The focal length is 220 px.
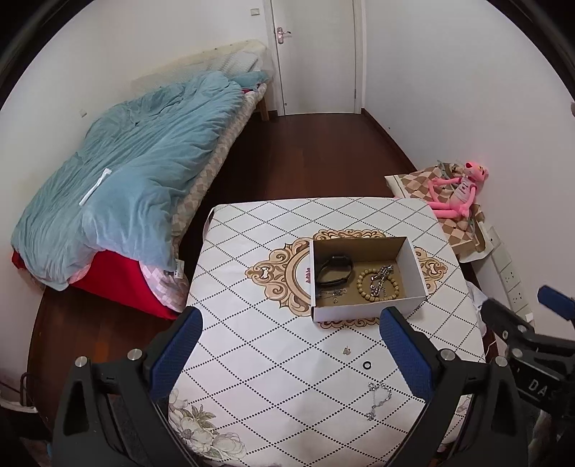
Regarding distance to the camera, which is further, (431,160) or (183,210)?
(431,160)

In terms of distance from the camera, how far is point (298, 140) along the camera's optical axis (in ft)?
5.660

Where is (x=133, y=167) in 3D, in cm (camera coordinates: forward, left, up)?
(44.4, 40.6, 19.9)

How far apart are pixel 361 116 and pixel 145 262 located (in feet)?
8.115

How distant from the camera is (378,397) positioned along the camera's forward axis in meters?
0.257

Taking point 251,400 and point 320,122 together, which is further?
point 320,122

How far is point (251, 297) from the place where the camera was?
38.9 centimetres

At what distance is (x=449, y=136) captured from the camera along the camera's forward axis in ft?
2.589

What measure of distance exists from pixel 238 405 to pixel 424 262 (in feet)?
1.434

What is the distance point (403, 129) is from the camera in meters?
1.284

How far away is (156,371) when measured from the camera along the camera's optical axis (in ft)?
0.198

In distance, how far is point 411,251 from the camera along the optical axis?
1.107 feet

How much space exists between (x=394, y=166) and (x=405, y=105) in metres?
0.477

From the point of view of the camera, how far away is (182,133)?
0.649 m

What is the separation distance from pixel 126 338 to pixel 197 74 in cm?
203.5

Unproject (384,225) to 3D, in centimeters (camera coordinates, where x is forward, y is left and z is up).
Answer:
(46.9, -21.7, 4.2)

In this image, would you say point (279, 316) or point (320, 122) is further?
point (320, 122)

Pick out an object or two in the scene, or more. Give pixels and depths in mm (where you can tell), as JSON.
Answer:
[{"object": "small earring", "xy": [347, 348], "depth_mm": 316}, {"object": "silver chain", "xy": [379, 395]}, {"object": "blue duvet", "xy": [126, 172], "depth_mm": 427}, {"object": "table", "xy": [252, 323], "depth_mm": 358}, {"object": "beaded bracelet", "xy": [396, 287]}, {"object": "open cardboard box", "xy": [413, 259], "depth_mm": 329}]
